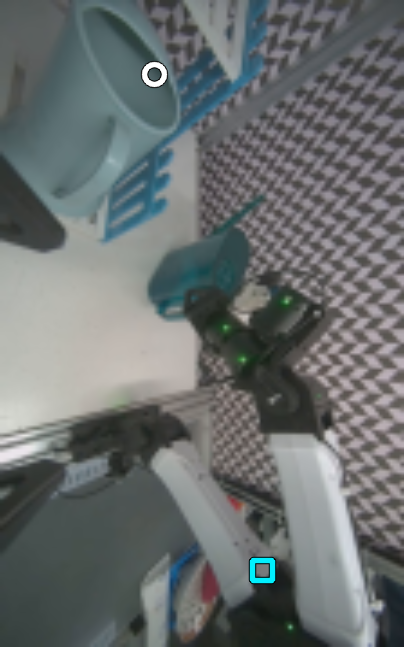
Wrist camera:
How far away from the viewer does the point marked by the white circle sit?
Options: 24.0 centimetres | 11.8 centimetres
24.0 centimetres
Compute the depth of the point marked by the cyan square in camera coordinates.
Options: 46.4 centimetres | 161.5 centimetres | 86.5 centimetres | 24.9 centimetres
24.9 centimetres
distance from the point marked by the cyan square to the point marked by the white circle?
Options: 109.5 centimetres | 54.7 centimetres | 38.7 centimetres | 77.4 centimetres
54.7 centimetres
